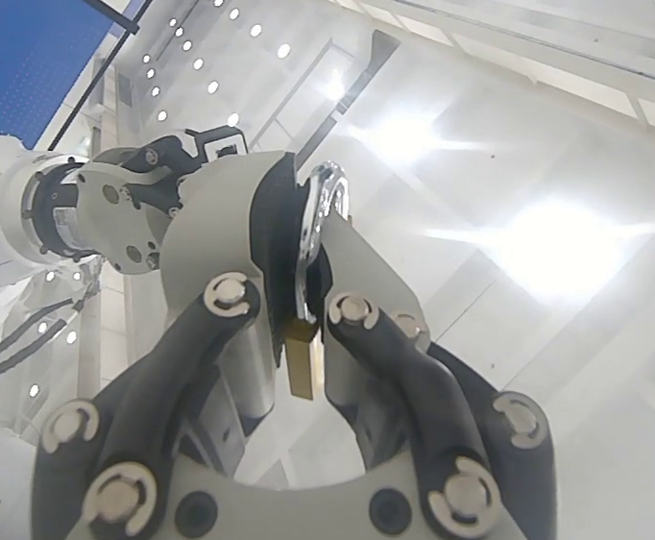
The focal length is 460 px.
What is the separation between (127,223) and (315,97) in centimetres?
1008.6

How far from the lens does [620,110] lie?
18.793 ft

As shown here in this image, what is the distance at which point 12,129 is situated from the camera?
2678 mm

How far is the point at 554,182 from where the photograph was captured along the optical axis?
6.573m

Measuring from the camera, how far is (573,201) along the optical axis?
6.386 m

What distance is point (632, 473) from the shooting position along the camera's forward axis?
5.594 metres

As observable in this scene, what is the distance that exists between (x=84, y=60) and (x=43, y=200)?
9.437ft

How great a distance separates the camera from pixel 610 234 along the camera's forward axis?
6.047 m

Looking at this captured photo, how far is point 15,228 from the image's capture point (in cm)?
30.1

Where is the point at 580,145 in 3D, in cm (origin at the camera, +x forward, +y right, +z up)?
(634.5, 357.7, 173.4)

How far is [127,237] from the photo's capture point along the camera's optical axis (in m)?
0.262

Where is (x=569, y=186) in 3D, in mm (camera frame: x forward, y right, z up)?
(6426, 3405, 1157)

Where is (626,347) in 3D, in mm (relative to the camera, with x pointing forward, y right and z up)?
(5862, 3685, -952)

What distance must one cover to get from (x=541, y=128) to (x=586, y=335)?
3.007 meters

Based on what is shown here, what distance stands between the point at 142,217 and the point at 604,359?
22.641 feet

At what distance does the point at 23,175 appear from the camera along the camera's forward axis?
0.292 meters
